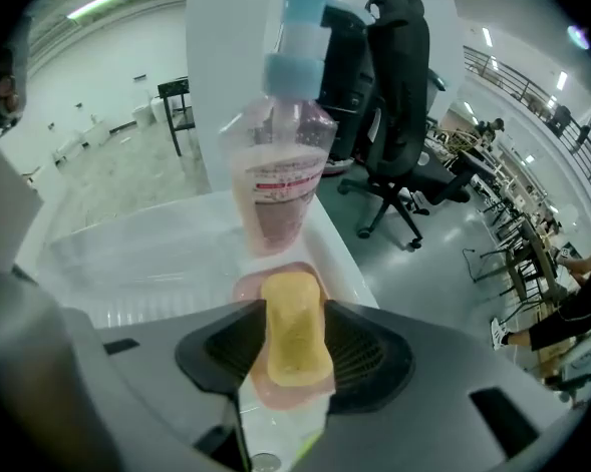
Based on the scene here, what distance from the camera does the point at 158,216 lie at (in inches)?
6.47

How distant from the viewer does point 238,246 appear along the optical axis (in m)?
0.170

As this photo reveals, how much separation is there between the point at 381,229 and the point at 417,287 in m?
0.421

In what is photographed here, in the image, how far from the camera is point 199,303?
0.440 feet

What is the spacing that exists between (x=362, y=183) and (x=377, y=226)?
0.298 meters

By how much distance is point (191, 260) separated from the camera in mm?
153

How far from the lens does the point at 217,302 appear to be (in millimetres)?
138

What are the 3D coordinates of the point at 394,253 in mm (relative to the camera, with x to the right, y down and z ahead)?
(610, 109, 835)

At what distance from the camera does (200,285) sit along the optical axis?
0.143 metres

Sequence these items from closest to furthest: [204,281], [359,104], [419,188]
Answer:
[204,281] → [419,188] → [359,104]

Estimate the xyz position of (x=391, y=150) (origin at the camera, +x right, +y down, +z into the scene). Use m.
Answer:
(0.416, -0.365, 0.533)

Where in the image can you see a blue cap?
(294,77)

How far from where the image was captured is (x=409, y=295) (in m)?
0.705

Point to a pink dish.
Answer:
[275,386]

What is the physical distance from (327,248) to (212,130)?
59.9cm

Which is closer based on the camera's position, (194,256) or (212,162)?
(194,256)

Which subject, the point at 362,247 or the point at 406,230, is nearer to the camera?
the point at 362,247

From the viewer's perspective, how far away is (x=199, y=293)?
5.47 inches

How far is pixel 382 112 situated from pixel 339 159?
1.821 feet
